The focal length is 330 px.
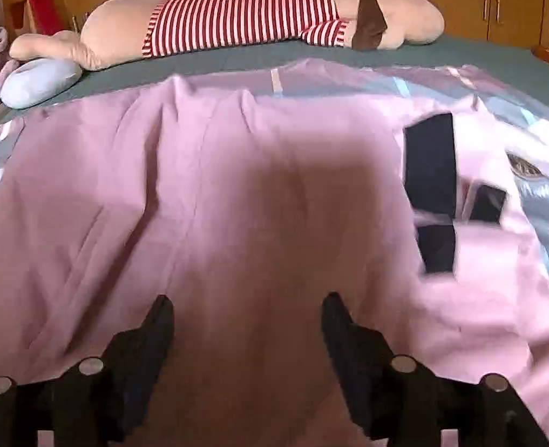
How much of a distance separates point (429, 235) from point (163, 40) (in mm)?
859

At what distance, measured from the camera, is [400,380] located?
0.228ft

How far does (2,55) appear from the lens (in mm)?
612

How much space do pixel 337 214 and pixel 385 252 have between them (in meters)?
0.031

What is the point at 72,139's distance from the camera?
6.97 inches

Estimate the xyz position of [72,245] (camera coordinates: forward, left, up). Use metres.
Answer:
(0.144, 0.101, -0.011)

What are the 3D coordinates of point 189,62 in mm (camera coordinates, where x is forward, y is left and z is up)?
(724, 202, 391)

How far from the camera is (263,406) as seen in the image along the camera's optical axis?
0.117 m

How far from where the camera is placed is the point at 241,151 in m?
0.174

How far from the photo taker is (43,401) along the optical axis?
5.7 cm

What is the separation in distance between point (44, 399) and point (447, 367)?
0.512 ft

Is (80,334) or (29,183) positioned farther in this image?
(29,183)

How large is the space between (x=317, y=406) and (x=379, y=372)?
0.057 metres

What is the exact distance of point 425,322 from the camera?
144mm

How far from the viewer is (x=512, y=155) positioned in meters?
0.330

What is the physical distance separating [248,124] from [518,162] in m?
0.340

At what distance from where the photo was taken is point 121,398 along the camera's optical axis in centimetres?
6.3

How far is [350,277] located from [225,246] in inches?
2.33

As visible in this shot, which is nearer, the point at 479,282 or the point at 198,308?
the point at 198,308

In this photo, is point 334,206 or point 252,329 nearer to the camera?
point 252,329

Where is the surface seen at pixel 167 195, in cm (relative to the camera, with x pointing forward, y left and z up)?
(16.6, 5.5, 1.4)
